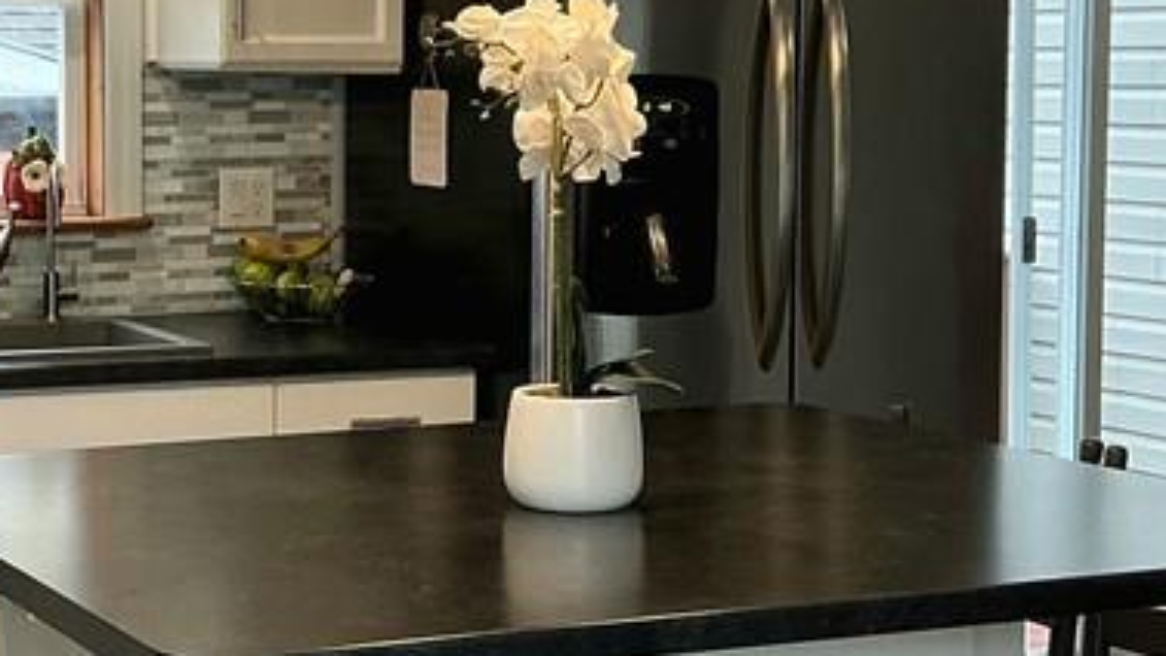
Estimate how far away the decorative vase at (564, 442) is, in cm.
283.6
